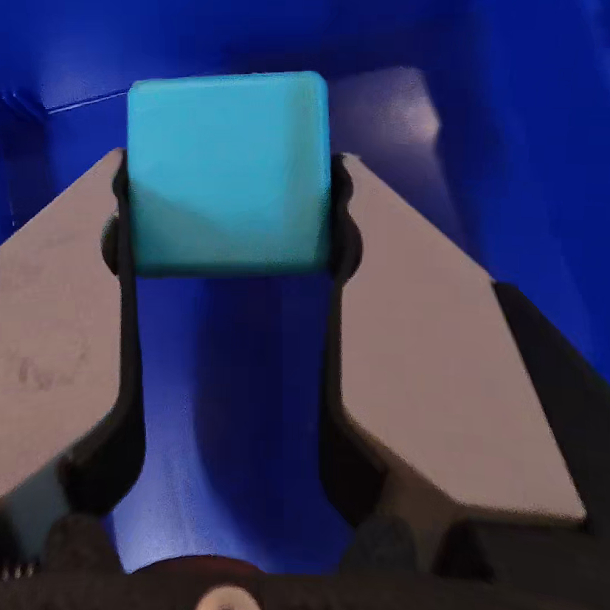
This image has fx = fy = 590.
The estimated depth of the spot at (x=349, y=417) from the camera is 3.0 inches.
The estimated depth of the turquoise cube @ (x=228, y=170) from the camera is 4.5 inches.
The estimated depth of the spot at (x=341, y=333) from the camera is 3.4 inches.
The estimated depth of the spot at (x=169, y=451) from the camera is 8.2 inches.
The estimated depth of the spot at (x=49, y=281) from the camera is 3.5 inches.
